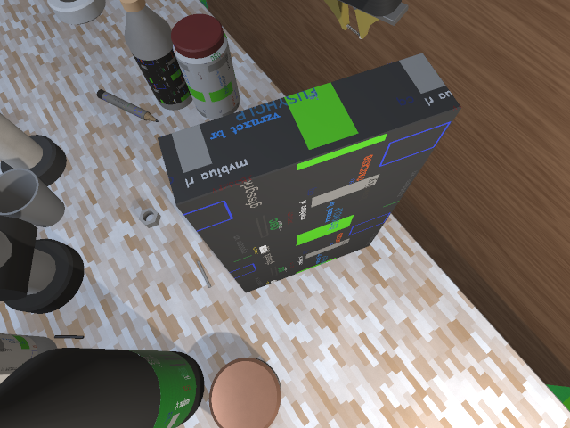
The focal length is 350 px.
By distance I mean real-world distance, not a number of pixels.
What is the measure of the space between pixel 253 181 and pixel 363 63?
62.2 centimetres

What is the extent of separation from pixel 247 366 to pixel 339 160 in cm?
30.0

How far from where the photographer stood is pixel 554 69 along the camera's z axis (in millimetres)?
423

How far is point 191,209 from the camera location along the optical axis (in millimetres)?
212

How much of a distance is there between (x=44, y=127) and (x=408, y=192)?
77.6 centimetres

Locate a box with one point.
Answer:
(307, 168)

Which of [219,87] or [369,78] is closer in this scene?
[369,78]

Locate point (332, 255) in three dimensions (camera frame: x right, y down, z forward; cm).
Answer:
(6.5, 5.6, 47.1)

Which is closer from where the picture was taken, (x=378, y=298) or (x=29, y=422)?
(x=29, y=422)

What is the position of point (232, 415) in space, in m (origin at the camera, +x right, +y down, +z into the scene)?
(-0.060, 0.231, 0.397)

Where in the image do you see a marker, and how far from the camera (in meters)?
(126, 105), 0.595 meters

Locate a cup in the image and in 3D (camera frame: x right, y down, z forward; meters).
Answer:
(21, 192), at (-0.391, -0.032, 0.513)

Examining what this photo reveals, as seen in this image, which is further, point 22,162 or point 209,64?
point 22,162

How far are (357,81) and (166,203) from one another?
0.39 meters

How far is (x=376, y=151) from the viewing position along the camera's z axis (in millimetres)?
233

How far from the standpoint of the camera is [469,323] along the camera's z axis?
0.46 meters

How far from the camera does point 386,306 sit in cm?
47.2

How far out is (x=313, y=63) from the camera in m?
0.90

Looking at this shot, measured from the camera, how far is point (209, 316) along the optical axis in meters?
0.47

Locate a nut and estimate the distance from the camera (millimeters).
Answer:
(147, 213), 527 millimeters

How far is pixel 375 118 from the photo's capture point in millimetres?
220
